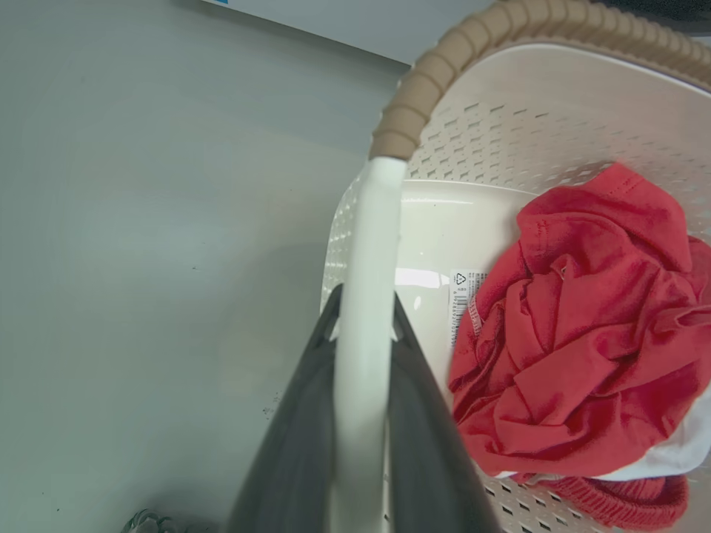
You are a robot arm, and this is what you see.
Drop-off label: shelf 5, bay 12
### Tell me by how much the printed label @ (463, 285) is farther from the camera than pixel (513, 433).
4.3 centimeters.

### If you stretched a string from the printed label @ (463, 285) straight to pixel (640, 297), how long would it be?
9.3 centimeters.

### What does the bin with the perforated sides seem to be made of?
White plastic

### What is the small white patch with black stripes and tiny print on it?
A barcode sticker

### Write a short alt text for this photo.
A wrist camera looks down at a white laundry basket holding crumpled red fabric, on a grey-green surface.

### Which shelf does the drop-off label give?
The drop-off label gives shelf 5.

